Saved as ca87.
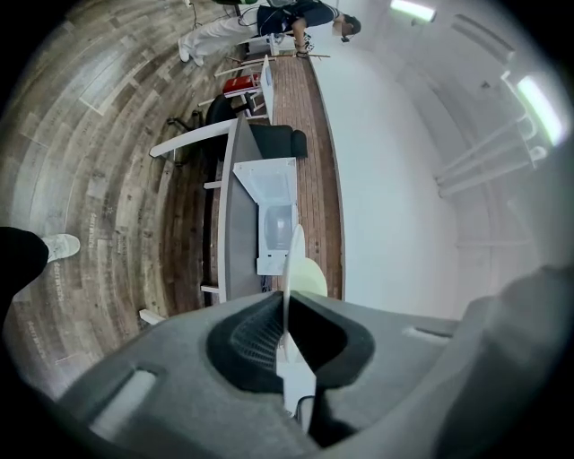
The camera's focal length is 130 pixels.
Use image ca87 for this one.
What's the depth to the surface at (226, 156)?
approx. 1.8 ft
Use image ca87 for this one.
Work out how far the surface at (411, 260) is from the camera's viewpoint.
approx. 3.5 ft
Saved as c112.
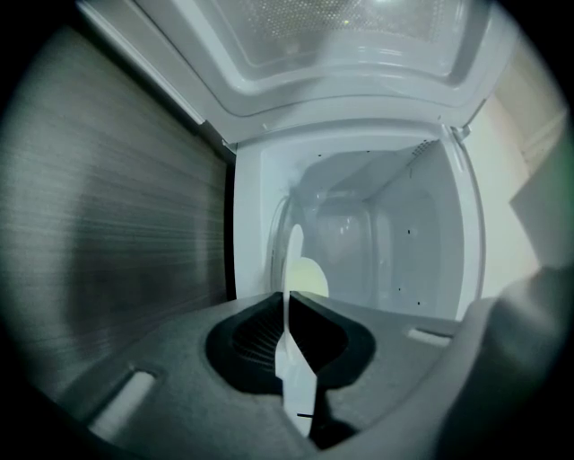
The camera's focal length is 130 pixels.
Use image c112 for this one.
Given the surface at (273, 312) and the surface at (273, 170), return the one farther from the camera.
the surface at (273, 170)
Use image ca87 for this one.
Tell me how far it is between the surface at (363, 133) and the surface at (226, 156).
approx. 5.0 ft
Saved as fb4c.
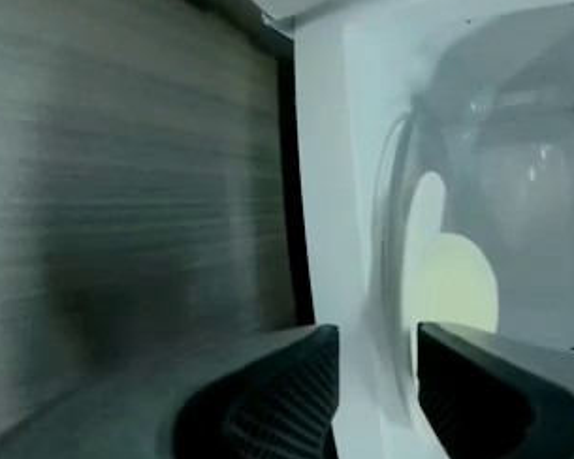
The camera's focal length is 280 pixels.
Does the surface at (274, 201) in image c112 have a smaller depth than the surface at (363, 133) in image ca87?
yes
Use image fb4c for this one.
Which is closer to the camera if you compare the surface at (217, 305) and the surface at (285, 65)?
the surface at (217, 305)
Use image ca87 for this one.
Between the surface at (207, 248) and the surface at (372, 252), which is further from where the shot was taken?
the surface at (207, 248)
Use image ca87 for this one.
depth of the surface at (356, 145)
approx. 4.0 ft
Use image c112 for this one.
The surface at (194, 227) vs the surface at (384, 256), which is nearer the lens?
the surface at (194, 227)
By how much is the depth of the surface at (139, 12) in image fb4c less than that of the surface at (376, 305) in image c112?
0.6 ft
